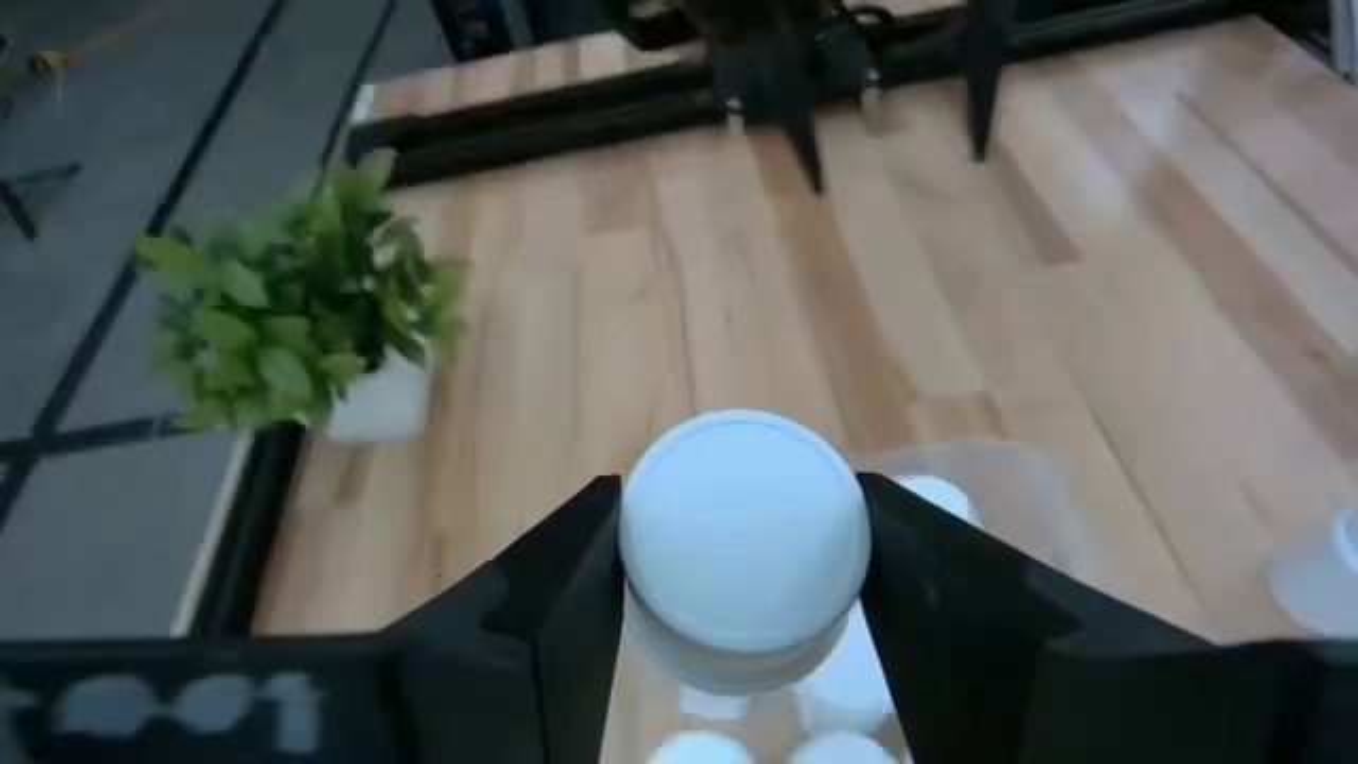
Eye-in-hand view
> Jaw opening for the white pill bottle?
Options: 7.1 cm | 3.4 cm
3.4 cm
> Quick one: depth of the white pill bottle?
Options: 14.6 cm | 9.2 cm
9.2 cm
